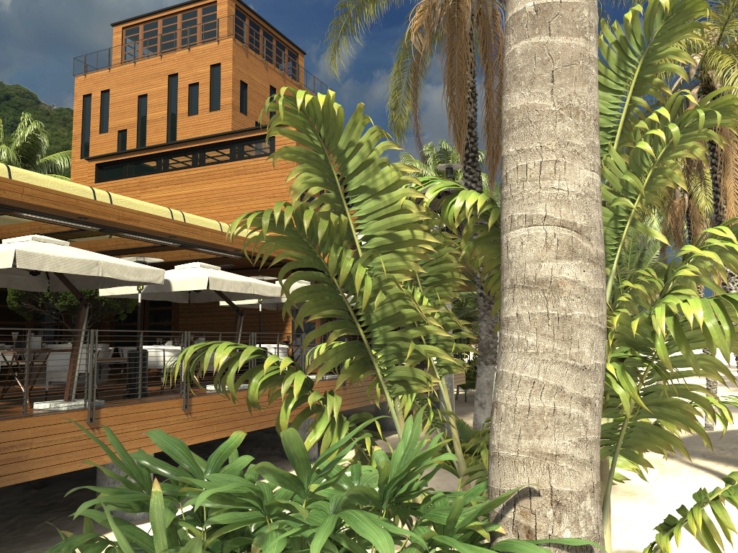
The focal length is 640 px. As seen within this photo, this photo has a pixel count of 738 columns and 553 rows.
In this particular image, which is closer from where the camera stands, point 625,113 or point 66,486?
point 625,113

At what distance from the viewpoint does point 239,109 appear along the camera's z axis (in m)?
30.0

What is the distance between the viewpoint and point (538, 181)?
7.94 feet

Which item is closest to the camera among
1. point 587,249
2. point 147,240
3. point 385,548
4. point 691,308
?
point 385,548

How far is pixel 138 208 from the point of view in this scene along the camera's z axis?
13.2 meters

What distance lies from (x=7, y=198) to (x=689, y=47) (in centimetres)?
1202

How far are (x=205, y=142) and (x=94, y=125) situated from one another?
656 inches

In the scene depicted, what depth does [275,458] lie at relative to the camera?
46.1 feet

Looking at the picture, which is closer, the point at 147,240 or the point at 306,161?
the point at 306,161

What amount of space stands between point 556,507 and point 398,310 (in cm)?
162

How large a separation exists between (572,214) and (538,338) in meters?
0.48

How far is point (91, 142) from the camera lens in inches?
1296

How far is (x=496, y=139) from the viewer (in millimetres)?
12067

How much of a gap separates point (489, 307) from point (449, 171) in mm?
5672

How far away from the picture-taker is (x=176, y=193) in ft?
64.7

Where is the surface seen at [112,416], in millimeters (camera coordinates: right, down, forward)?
(-3338, 1980, 8302)

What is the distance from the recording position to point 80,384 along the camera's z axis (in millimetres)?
13067

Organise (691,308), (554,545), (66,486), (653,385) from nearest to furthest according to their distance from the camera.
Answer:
(554,545) → (691,308) → (653,385) → (66,486)

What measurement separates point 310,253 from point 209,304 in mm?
15771

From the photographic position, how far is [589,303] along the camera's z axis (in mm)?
2335

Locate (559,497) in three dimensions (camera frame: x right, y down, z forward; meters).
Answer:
(0.66, 0.81, 2.22)

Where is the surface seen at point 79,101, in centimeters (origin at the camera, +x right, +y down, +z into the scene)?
(-1522, -859, 3360)
